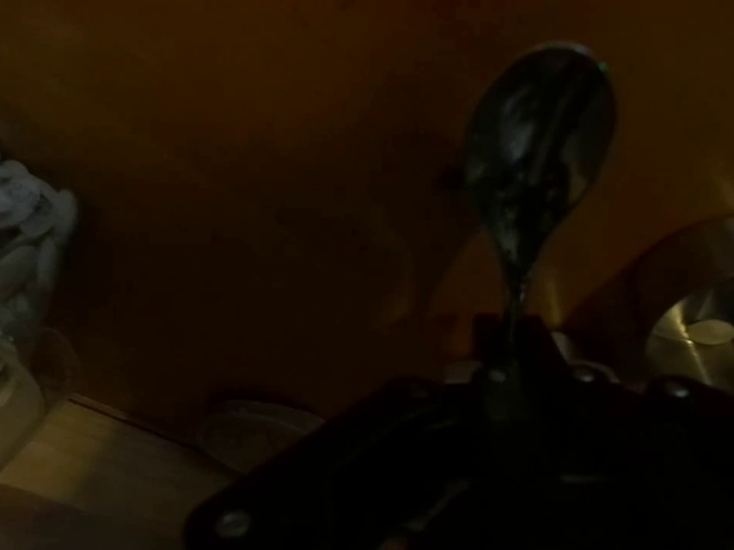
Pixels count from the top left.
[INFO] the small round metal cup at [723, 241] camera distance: 0.16 m
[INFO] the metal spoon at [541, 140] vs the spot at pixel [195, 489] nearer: The metal spoon at [541, 140]
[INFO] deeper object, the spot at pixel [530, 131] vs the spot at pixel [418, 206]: The spot at pixel [418, 206]
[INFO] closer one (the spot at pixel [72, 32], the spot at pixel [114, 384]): The spot at pixel [72, 32]
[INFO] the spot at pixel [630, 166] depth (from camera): 0.16 m
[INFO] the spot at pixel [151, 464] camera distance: 0.27 m
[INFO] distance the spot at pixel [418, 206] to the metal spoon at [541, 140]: 0.05 m
